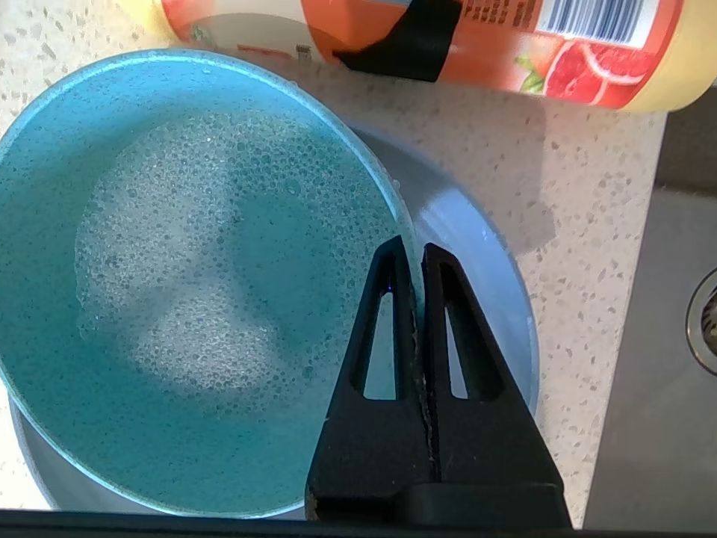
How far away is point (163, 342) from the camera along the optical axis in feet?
0.628

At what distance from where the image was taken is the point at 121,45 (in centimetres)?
19.3

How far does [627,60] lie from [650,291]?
353 millimetres

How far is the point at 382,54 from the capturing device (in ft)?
0.566

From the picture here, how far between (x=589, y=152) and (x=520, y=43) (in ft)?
0.231

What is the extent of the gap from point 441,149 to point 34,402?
17.8cm

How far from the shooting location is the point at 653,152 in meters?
0.219

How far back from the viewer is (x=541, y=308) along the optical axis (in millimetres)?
220

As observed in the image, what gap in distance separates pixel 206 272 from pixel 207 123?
0.056 metres

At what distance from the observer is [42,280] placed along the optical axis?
0.567 feet

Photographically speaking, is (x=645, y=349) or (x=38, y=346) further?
(x=645, y=349)

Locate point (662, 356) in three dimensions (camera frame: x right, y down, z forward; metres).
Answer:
(0.297, 0.085, 0.469)

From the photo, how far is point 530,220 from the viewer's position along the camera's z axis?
0.215 m

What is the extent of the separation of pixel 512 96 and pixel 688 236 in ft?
1.128

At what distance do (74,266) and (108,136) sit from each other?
52 millimetres

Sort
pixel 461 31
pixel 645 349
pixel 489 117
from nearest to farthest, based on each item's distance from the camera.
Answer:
pixel 461 31 < pixel 489 117 < pixel 645 349

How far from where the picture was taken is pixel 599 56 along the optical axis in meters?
0.171

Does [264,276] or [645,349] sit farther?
[645,349]

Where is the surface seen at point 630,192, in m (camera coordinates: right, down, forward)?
(0.124, -0.035, 0.220)

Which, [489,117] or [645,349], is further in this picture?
[645,349]

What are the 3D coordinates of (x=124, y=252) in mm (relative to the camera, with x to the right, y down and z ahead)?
(-89, -6, 187)

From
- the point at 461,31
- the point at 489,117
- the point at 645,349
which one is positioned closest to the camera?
the point at 461,31

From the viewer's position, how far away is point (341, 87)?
0.198m
